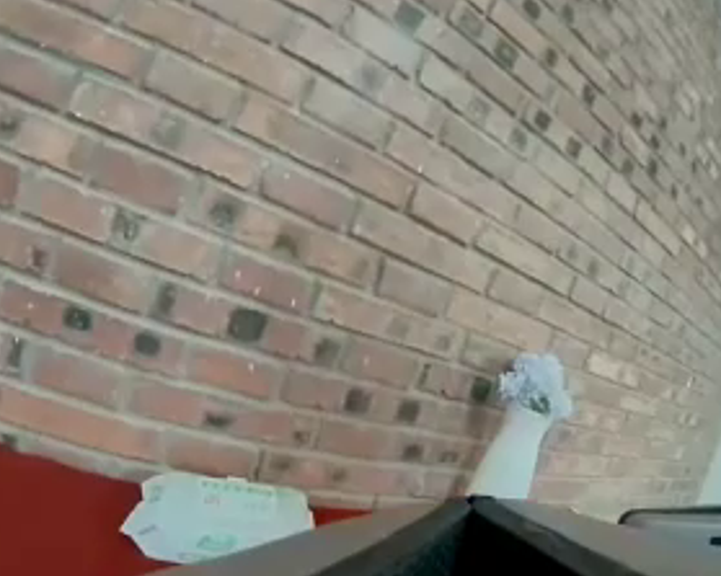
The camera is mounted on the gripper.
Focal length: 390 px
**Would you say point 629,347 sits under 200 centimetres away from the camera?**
Yes

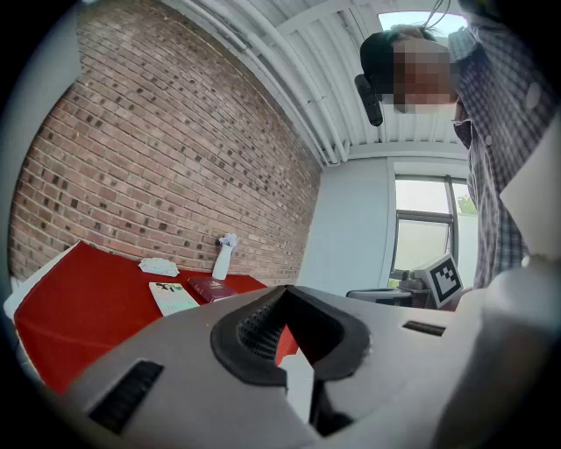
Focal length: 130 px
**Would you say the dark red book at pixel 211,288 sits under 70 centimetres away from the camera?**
Yes

